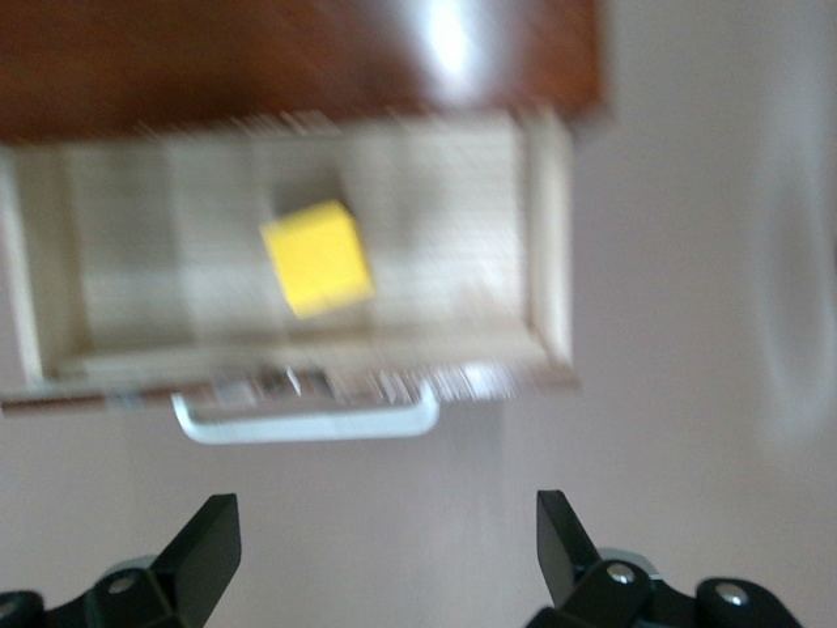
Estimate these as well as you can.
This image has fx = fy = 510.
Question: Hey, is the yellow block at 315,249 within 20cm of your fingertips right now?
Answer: yes

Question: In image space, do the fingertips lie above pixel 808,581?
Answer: Yes.

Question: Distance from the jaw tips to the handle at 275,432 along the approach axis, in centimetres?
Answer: 17.4cm from the fingertips.

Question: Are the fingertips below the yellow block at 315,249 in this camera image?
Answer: Yes.

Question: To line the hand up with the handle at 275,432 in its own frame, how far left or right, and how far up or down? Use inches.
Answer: It's 3.4in left and 1.5in down.

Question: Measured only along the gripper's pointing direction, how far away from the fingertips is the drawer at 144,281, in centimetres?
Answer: Roughly 18.9cm ahead of the tips.

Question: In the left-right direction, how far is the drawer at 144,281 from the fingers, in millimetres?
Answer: About 176mm left.

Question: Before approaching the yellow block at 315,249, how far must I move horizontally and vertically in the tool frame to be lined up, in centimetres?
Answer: Shift 4.7cm left and 8.3cm up.

